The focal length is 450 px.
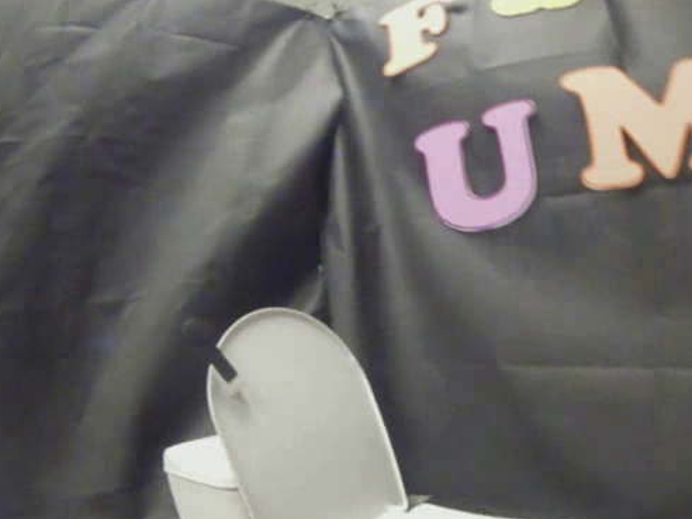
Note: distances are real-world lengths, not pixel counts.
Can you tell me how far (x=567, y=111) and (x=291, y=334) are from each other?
27.77 inches

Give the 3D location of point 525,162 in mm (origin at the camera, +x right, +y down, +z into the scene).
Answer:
(333, -232, 833)

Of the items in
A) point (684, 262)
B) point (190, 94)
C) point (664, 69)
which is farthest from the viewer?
point (190, 94)

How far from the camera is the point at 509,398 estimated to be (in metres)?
0.75

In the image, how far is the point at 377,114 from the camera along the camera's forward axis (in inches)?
44.16

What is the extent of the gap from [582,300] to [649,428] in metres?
0.28

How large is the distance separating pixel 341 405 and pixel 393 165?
2.051ft

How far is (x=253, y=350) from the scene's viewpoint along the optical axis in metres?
0.64

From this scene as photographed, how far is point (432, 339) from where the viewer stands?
2.877ft

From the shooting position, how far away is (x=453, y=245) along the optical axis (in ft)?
2.93

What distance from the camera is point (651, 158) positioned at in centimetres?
66.5

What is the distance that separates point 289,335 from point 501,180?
52.5 centimetres

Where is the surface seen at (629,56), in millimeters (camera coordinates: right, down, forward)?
(517, -539, 736)

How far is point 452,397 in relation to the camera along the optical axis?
0.82m

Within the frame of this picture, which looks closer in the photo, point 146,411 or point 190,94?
point 146,411

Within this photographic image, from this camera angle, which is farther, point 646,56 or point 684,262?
point 646,56

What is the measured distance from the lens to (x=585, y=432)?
64.2cm
